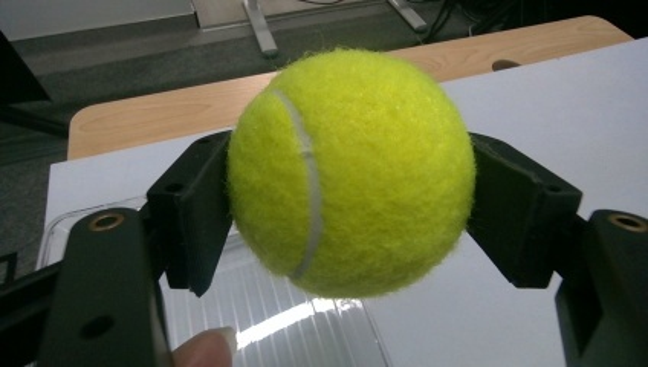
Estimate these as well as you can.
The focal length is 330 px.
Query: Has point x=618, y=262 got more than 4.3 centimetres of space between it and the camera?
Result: Yes.
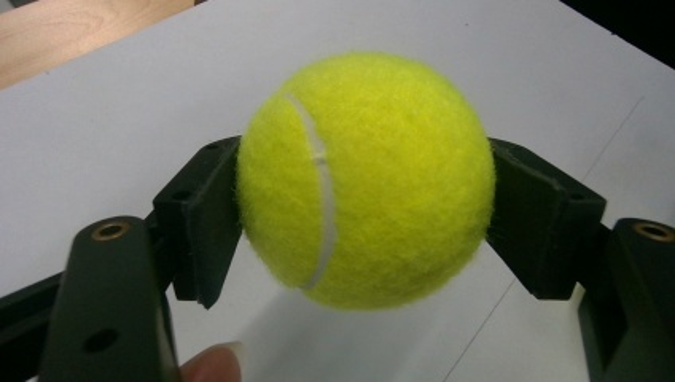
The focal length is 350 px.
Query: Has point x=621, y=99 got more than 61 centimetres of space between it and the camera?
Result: No.
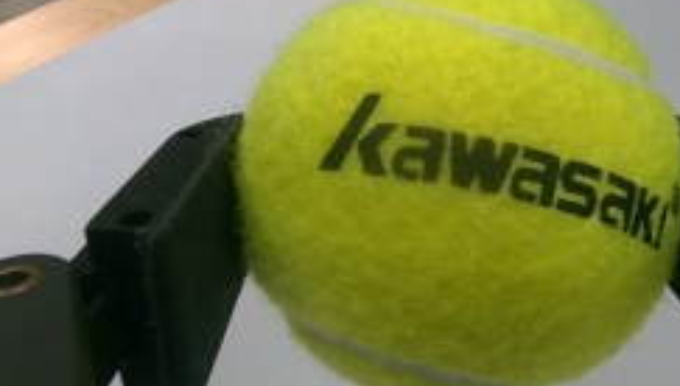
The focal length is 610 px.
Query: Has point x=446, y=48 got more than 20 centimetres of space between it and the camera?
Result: No.
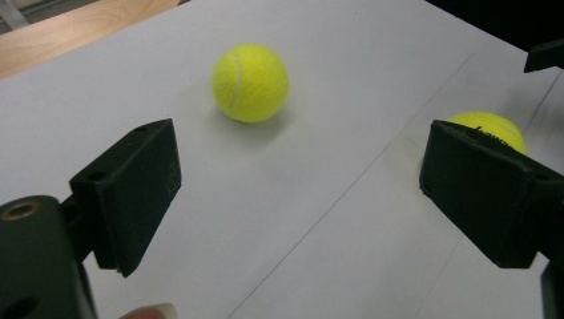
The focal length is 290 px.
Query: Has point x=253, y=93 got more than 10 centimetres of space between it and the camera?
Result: Yes.
